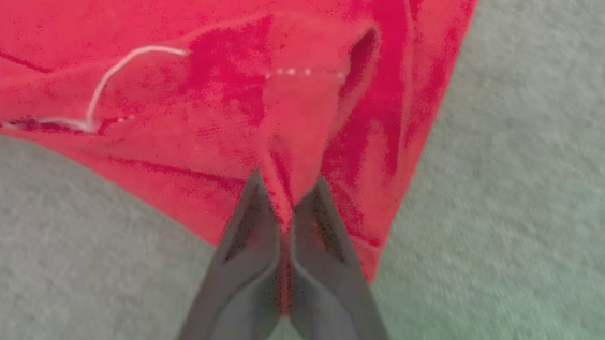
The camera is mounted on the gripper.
Input: Estimate the distance between the camera and the spot at pixel (126, 159).
Output: 11.2 centimetres
Input: Let me know the depth of the spot at pixel (162, 331).
Output: 11.1 centimetres
Input: Where along the depth axis is the spot at pixel (351, 116), counting from the camera?
Output: 10.8 centimetres
Input: In three-dimensional space, how far apart are the spot at pixel (552, 1) and the spot at pixel (451, 302)?
Output: 7.1 centimetres
Input: How much distance separates the camera from the spot at pixel (590, 277)?
Output: 10.9 centimetres
Input: Any idea how far the spot at pixel (351, 116) is from the spot at pixel (590, 277)?
Output: 5.6 centimetres
Input: Distance from the spot at pixel (126, 159) to the spot at pixel (75, 49)?
Output: 3.0 centimetres
Input: Need depth of the spot at pixel (552, 1) from the camera.
Output: 12.0 centimetres
